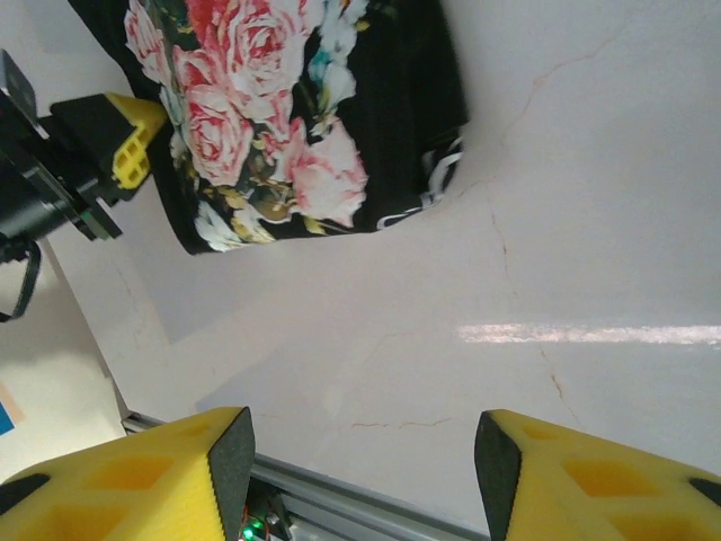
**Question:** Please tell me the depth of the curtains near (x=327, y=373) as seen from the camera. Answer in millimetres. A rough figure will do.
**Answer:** curtains not visible

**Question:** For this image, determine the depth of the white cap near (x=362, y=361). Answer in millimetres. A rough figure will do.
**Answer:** not in view

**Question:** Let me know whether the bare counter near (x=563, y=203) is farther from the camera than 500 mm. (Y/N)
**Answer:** N

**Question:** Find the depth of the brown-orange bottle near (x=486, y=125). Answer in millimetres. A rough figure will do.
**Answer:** no brown-orange bottle visible

